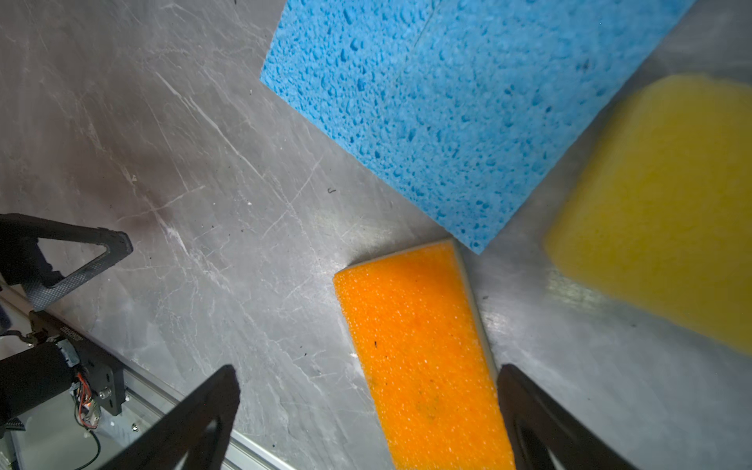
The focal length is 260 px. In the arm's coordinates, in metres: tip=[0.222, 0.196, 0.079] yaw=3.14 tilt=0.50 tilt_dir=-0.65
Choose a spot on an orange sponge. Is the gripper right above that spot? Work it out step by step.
Orange sponge: at (405, 297)
Going straight down, the gripper lands at: (402, 313)
Error right in the image ≈ 0.001 m
Error up in the image ≈ 0.008 m
Image right, in the arm's axes = (cos(yaw), sin(yaw)) = (cos(3.14), sin(3.14)) = (-1.000, 0.002)
Image up, in the arm's axes = (-sin(yaw), cos(yaw)) = (-0.002, -1.000)
Move = error right · image right + error up · image up = 0.001 · (-1.000, 0.002) + 0.008 · (-0.002, -1.000) = (-0.001, -0.008) m
New position = tip + move = (0.222, 0.196) + (-0.001, -0.008) = (0.221, 0.188) m
Distance to move = √((-0.001)² + (-0.008)²) = 0.008 m
Lined up (within 0.02 m)? 0.008 < 0.02, so yes
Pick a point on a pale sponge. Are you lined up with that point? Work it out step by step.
Pale sponge: at (651, 232)
Going straight down, the gripper lands at: (402, 313)
Error right in the image ≈ 0.089 m
Error up in the image ≈ 0.048 m
Image right, in the arm's axes = (cos(yaw), sin(yaw)) = (cos(3.14), sin(3.14)) = (-1.000, 0.002)
Image up, in the arm's axes = (-sin(yaw), cos(yaw)) = (-0.002, -1.000)
Move = error right · image right + error up · image up = 0.089 · (-1.000, 0.002) + 0.048 · (-0.002, -1.000) = (-0.089, -0.048) m
New position = tip + move = (0.222, 0.196) + (-0.089, -0.048) = (0.133, 0.148) m
Distance to move = √((-0.089)² + (-0.048)²) = 0.101 m
Lined up (within 0.02 m)? 0.101 ≥ 0.02, so no
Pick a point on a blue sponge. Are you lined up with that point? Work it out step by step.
Blue sponge: at (458, 92)
Going straight down, the gripper lands at: (402, 313)
Error right in the image ≈ 0.023 m
Error up in the image ≈ 0.100 m
Image right, in the arm's axes = (cos(yaw), sin(yaw)) = (cos(3.14), sin(3.14)) = (-1.000, 0.002)
Image up, in the arm's axes = (-sin(yaw), cos(yaw)) = (-0.002, -1.000)
Move = error right · image right + error up · image up = 0.023 · (-1.000, 0.002) + 0.100 · (-0.002, -1.000) = (-0.023, -0.100) m
New position = tip + move = (0.222, 0.196) + (-0.023, -0.100) = (0.199, 0.096) m
Distance to move = √((-0.023)² + (-0.100)²) = 0.103 m
Lined up (within 0.02 m)? 0.103 ≥ 0.02, so no
